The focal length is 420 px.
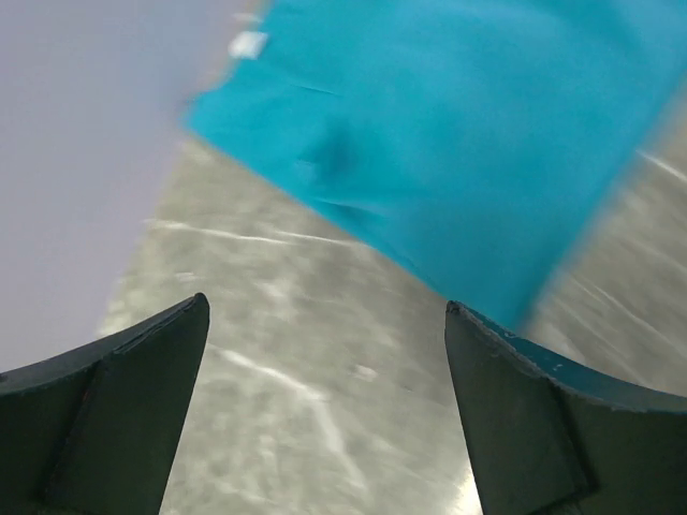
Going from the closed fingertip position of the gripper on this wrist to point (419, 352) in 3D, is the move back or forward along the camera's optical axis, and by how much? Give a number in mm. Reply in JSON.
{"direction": "forward", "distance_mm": 121}

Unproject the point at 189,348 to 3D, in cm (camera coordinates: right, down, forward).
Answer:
(-4.8, 2.8, 13.3)

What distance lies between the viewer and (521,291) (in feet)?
0.820

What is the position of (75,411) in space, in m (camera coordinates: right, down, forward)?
(-0.049, 0.028, 0.077)

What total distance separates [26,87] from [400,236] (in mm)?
314

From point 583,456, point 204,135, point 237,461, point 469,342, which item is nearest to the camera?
point 583,456

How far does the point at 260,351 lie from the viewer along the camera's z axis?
0.327 metres

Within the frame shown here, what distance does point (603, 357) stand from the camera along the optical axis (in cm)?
22.4

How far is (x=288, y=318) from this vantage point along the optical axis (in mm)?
324

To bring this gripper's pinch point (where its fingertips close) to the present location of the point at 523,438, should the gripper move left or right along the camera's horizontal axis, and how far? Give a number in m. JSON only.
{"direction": "right", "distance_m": 0.043}

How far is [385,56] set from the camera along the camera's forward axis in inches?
12.98

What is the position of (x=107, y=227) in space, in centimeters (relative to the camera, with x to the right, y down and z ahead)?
(-23.0, -3.2, 41.0)

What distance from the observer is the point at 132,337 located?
0.341 feet

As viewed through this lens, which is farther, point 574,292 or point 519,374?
point 574,292

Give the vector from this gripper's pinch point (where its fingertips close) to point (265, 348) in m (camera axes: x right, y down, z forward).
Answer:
(-0.053, 0.051, 0.177)

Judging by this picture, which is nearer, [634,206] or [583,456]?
[583,456]

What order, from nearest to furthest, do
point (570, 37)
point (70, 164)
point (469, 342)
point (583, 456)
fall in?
point (583, 456) → point (469, 342) → point (570, 37) → point (70, 164)

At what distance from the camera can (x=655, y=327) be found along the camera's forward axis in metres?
0.217

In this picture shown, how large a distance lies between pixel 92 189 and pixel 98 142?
4.4 centimetres

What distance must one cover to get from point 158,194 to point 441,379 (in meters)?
0.340

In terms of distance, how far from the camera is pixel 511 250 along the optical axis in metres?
0.257

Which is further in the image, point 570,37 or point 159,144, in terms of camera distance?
point 159,144

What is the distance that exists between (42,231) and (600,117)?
0.440 meters

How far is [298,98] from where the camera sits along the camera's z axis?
0.362 m

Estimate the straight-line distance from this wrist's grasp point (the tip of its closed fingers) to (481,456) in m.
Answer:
0.067

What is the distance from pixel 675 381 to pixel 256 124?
1.153 ft

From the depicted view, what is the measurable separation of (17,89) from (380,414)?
0.365 meters
